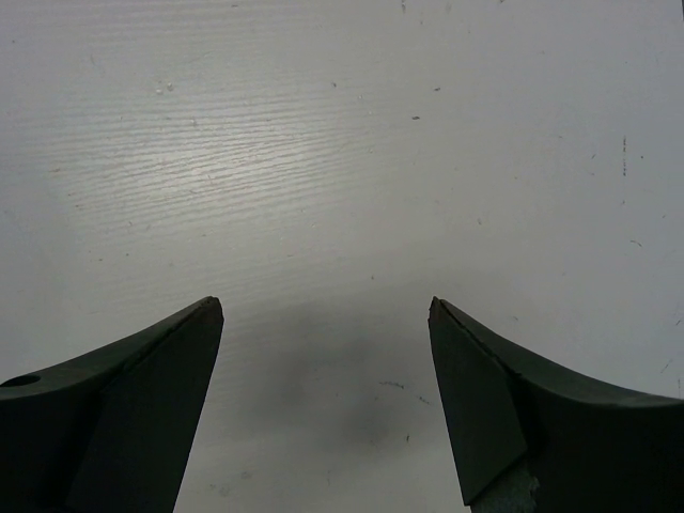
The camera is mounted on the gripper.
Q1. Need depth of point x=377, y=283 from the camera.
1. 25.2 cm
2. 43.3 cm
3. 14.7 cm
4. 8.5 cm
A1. 1. 25.2 cm

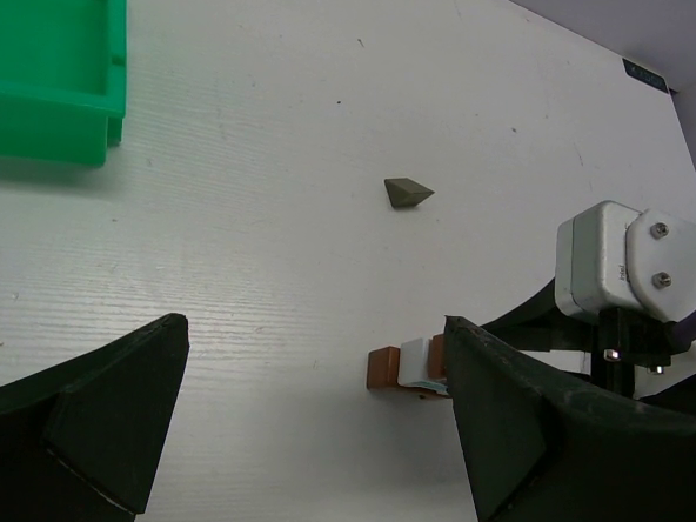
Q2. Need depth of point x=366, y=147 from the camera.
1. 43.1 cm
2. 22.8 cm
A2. 1. 43.1 cm

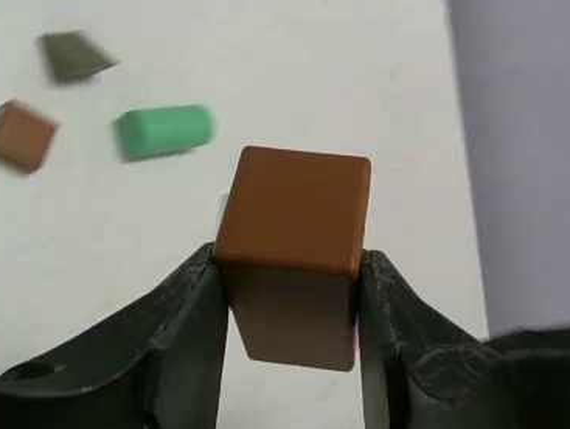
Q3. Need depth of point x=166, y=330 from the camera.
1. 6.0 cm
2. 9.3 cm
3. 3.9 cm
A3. 2. 9.3 cm

